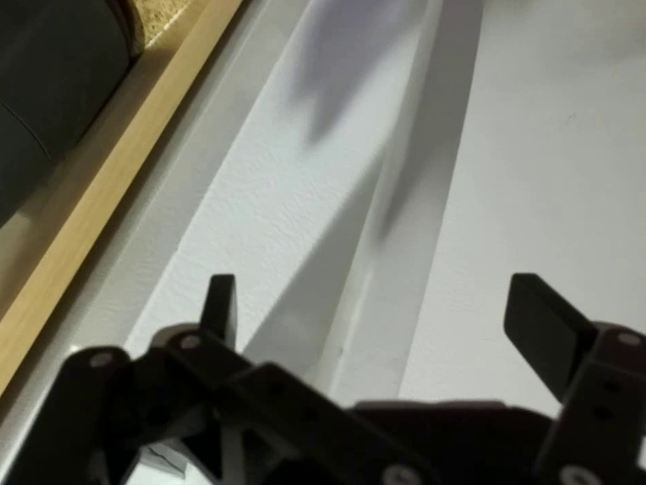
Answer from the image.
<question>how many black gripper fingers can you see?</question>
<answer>two</answer>
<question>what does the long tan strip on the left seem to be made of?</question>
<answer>it looks like it's made of light wood.</answer>
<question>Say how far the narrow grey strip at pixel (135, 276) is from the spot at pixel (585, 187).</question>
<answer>0.378 meters</answer>
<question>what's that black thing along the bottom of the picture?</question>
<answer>a robot gripper</answer>
